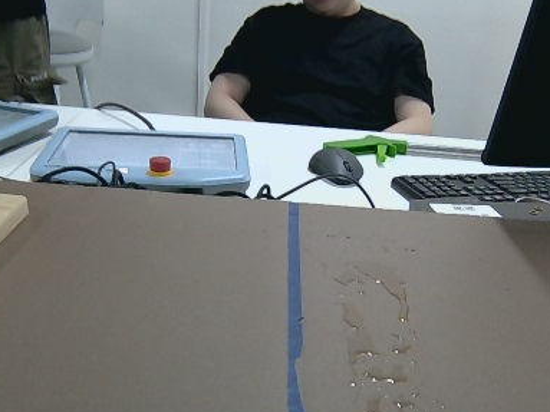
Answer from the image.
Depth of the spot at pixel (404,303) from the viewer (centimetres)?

Approximately 49.2 centimetres.

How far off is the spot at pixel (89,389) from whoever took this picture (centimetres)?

Approximately 37.3 centimetres.

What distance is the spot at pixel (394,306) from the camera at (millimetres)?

Approximately 487 millimetres.

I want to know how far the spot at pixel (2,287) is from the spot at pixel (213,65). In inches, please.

Approximately 83.7 inches.

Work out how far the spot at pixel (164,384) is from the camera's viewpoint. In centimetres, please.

Approximately 38.3 centimetres.

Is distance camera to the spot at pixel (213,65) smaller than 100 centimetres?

No.

